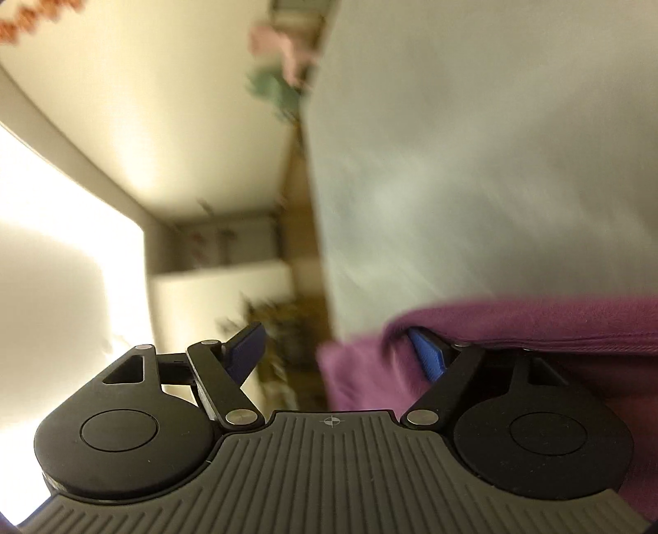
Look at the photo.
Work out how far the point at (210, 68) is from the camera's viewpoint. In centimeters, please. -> ~165.4cm
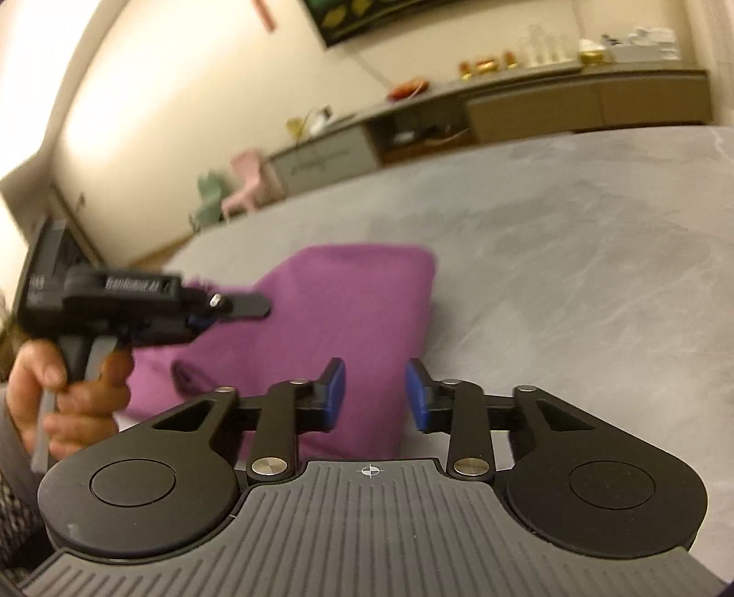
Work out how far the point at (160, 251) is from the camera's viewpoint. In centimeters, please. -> ~331.5cm
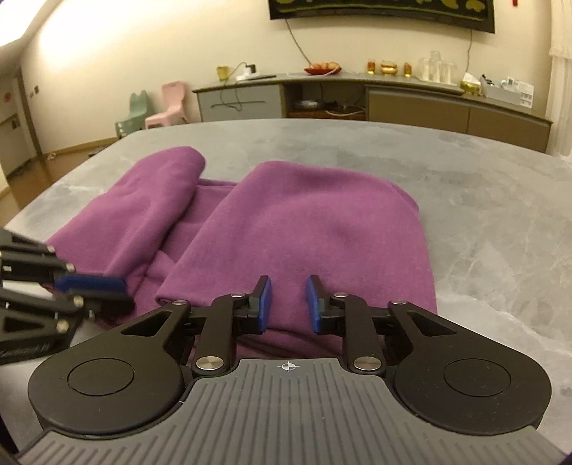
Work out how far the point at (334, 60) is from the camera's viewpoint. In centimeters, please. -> ~150.7cm
